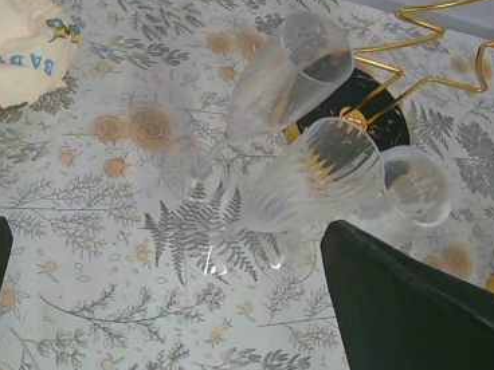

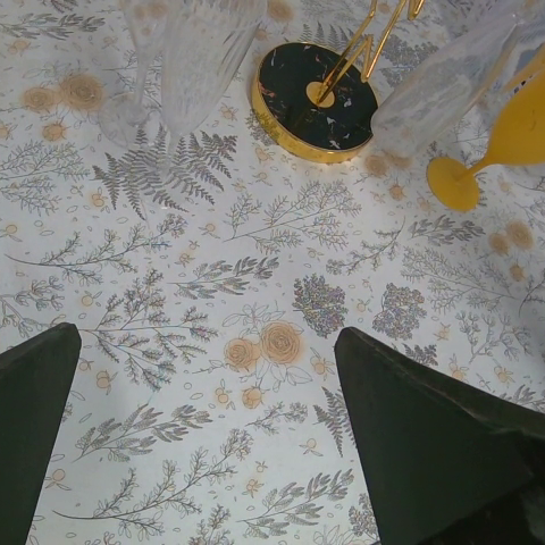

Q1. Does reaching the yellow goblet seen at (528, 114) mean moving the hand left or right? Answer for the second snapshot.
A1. The lateral correction needed for the yellow goblet seen at (528, 114) is to the right.

